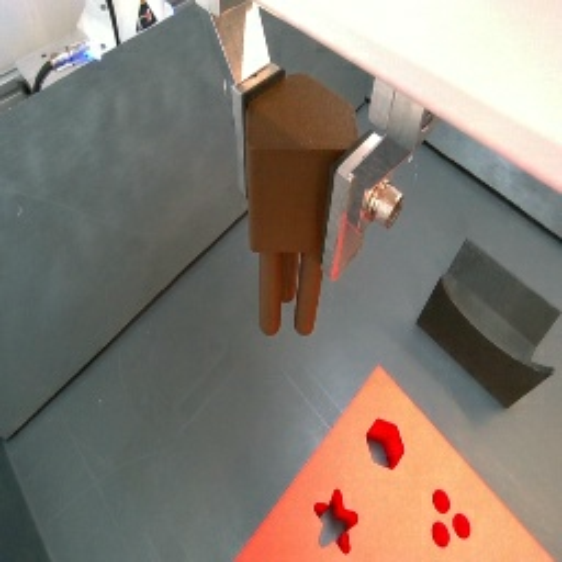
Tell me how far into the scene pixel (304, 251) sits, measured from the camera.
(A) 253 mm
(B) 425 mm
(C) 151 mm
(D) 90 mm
C
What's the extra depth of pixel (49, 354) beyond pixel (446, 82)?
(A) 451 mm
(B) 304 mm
B
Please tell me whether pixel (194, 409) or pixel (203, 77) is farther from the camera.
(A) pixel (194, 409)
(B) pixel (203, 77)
B
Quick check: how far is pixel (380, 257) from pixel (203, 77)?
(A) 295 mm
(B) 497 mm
A
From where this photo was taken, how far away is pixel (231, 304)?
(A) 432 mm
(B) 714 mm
A
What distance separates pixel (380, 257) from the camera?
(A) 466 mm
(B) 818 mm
A
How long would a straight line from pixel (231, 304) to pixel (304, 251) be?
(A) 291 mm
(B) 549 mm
A
